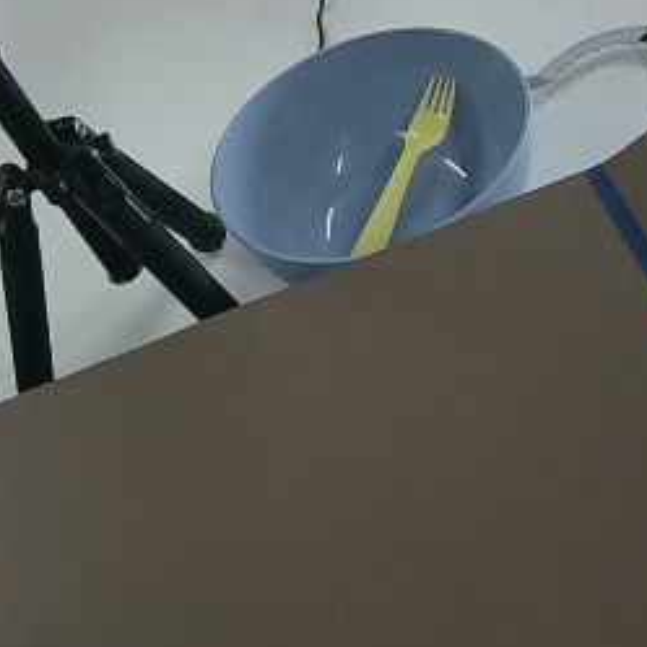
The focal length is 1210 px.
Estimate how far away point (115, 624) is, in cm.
53.9
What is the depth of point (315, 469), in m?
0.556
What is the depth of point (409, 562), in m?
0.508
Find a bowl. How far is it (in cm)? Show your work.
Position in the image: (305, 157)
Opposite edges: (214, 200), (527, 85)
Apparent size = √((527 - 214)² + (200 - 85)²) = 333 px
Physical size ≈ 19.3 cm
Depth = focal length · physical size / apparent size = 1210 · 19.3 / 333 = 70.1 cm
